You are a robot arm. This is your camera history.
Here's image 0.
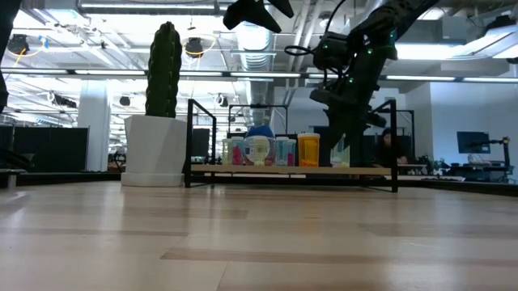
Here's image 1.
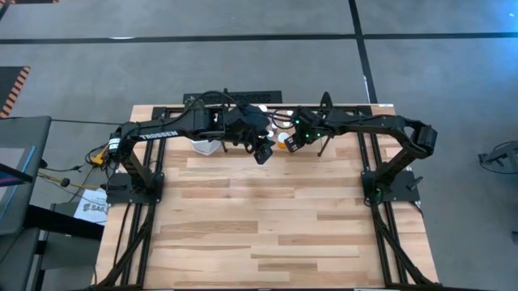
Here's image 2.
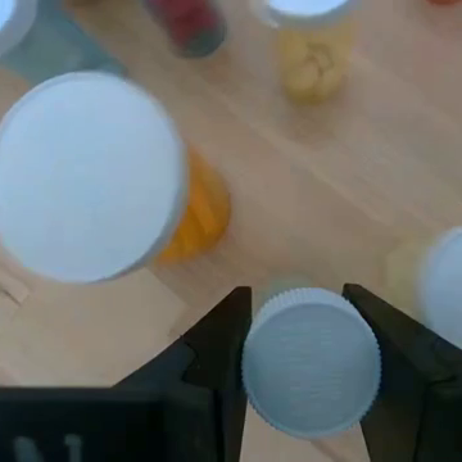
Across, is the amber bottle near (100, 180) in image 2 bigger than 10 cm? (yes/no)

No.

